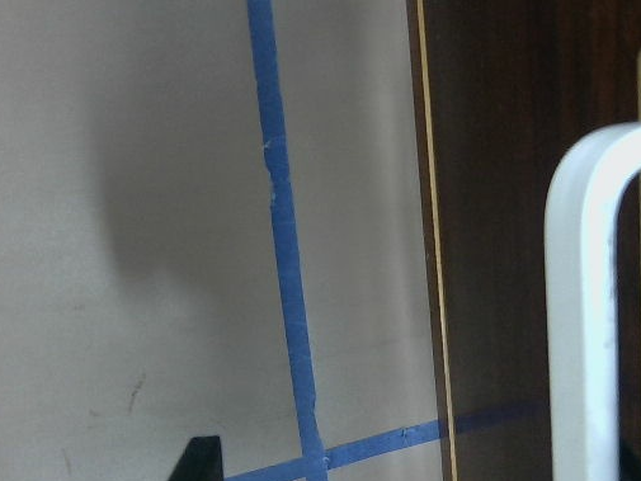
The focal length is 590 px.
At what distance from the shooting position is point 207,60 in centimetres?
23.6

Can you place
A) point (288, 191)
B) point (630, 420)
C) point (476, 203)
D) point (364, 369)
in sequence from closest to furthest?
point (630, 420) → point (476, 203) → point (288, 191) → point (364, 369)

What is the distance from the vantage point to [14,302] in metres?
0.23

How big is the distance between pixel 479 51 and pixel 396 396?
16.1cm

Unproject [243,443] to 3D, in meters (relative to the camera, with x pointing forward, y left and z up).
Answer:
(0.263, 0.034, -0.090)

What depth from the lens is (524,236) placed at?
19.1 cm

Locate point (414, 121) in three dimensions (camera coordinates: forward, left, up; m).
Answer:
(0.261, -0.042, 0.053)

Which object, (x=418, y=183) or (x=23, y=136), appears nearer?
(x=23, y=136)

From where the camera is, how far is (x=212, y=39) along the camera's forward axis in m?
0.24

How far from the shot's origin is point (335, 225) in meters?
0.26

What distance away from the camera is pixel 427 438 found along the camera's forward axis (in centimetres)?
28.5

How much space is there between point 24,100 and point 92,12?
0.136ft

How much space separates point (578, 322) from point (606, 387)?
15mm

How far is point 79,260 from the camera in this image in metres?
0.24

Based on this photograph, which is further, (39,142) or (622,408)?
(39,142)

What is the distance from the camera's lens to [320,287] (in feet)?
0.86

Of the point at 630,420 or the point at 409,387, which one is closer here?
the point at 630,420

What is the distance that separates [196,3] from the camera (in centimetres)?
23.2

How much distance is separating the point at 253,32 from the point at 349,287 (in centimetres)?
11.6

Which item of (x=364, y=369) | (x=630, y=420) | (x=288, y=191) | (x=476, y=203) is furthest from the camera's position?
(x=364, y=369)

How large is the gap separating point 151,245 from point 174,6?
94mm

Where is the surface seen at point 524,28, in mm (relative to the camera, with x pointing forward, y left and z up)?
(174, -62, 64)

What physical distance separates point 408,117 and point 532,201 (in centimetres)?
9.2
